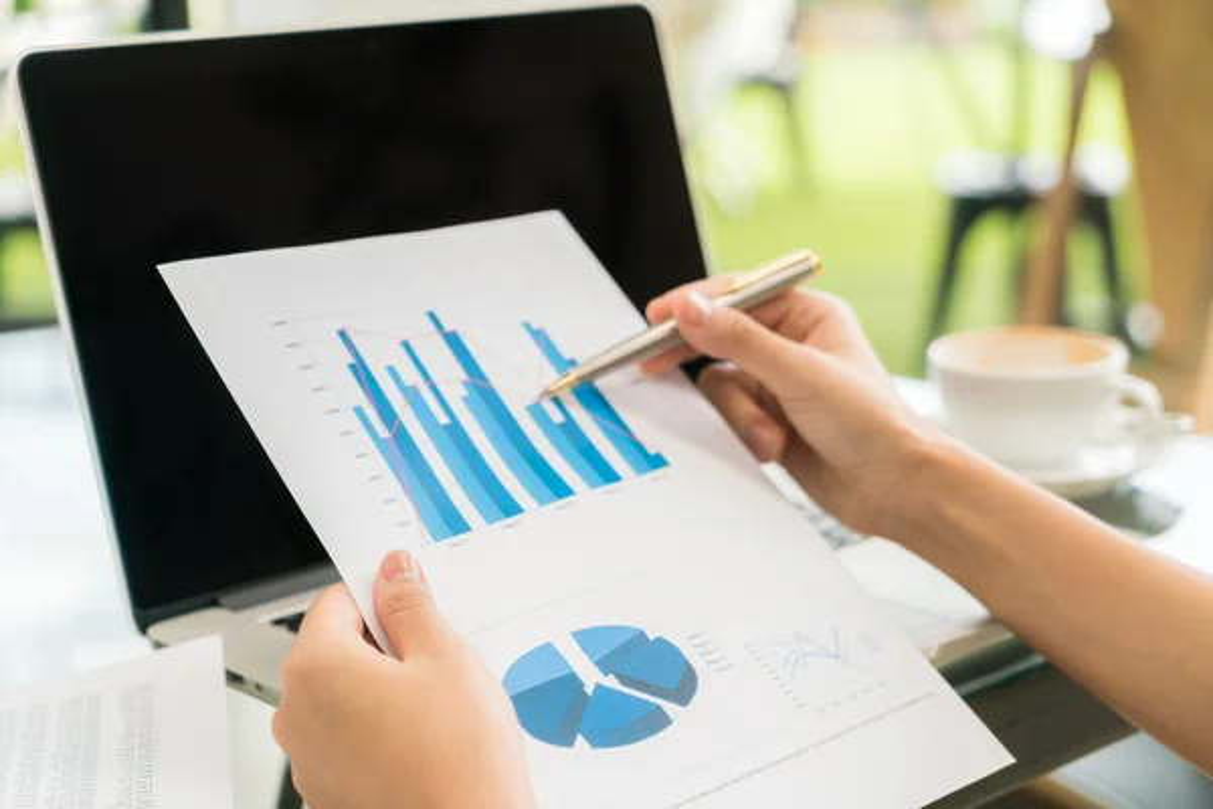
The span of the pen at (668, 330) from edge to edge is one centimetre.
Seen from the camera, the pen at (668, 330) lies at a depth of eighty-five centimetres.
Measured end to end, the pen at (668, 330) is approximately fifteen centimetres.
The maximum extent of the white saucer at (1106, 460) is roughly thirteen centimetres.
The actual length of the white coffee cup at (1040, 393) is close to eleven centimetres.
